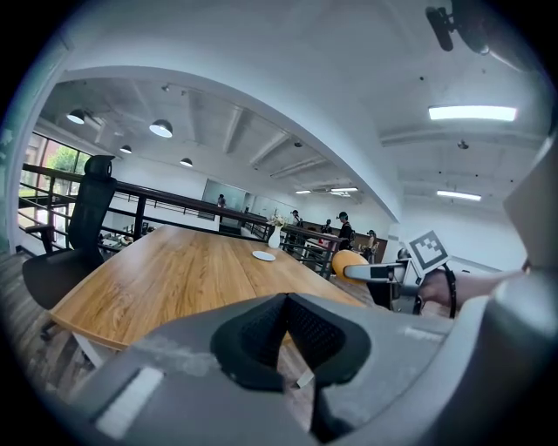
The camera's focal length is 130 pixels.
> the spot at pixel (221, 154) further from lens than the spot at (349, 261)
yes
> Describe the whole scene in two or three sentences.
A wide fisheye view shows a wooden table in a bright indoor space with white walls and ceiling lights, with a black office chair to the left. A white plate and a vase of flowers stand on the table, and a second gripper with a square black-and-white marker is at the right, next to a rounded orange object. Several people can be seen in the background beyond a dark railing.
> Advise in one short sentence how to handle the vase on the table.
Grip the vase gently around its body and keep it upright so that it doesn't tip or spill the flowers.
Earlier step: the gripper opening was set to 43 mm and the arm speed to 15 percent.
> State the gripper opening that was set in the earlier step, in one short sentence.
The gripper opening was set to 43 mm.
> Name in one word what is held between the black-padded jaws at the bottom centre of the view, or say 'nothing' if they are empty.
Nothing
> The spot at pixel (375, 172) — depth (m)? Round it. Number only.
2.3
